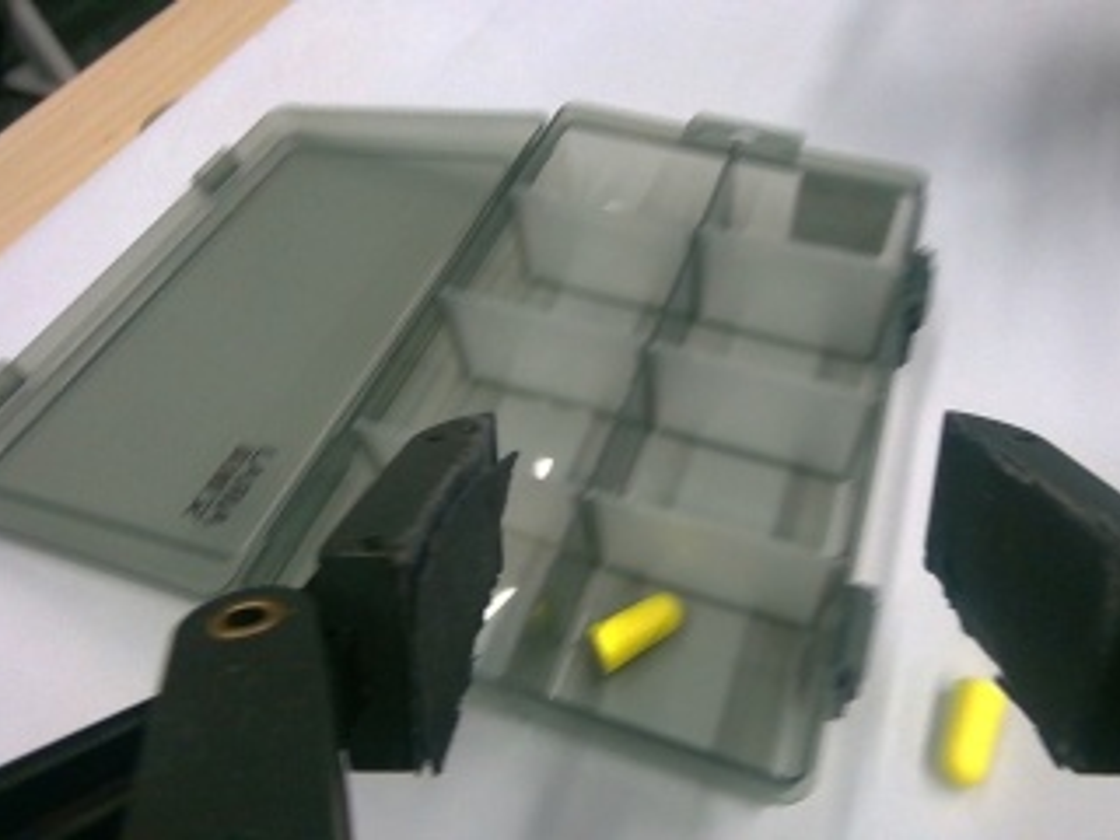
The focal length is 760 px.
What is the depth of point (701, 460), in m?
0.236
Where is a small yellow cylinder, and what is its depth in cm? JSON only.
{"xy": [628, 635], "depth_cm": 19.3}
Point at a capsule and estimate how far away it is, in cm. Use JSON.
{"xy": [978, 698], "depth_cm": 18.6}
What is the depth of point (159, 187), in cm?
31.5
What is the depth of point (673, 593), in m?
0.211
